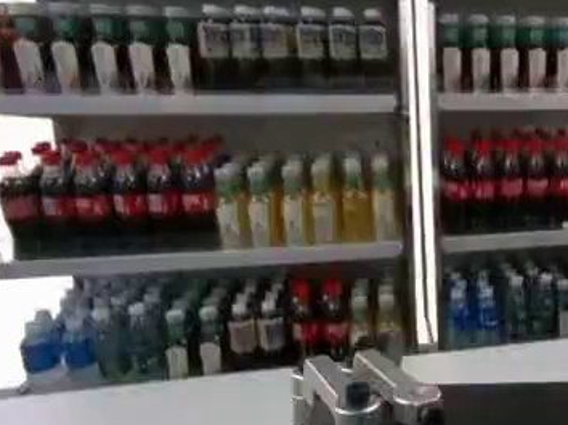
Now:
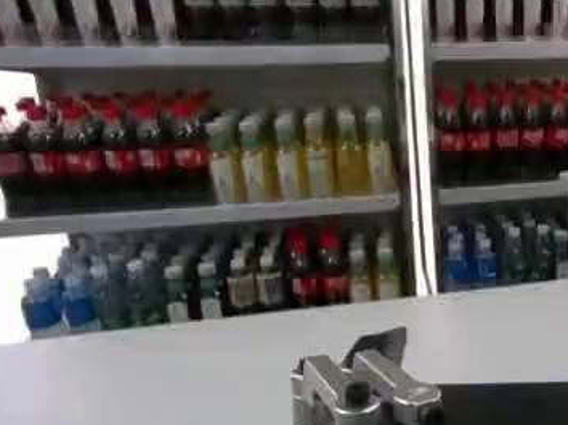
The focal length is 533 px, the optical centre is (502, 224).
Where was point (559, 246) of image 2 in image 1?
[561, 295]
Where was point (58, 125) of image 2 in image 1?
[71, 170]
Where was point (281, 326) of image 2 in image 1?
[276, 386]
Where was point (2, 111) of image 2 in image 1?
[18, 155]
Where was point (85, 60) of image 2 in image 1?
[102, 107]
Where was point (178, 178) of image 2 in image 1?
[185, 223]
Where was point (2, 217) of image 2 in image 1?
[9, 259]
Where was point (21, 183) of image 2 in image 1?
[31, 226]
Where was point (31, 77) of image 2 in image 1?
[48, 123]
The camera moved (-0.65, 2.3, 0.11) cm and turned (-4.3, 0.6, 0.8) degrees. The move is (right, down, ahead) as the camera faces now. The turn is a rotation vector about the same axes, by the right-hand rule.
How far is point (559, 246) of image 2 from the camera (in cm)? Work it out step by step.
Match in image 1: (561, 295)
Lens distortion: small
With the camera's turn undone = (561, 295) rotated by (4.3, -0.6, -0.8) degrees = (556, 254)
Shift in y = 254 − 246 = 8 px, too small to triangulate
Depth ≈ 148.1 cm
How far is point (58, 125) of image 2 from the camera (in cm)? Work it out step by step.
Match in image 1: (71, 170)
Lens distortion: too large to triangulate
Depth ≈ 116.9 cm
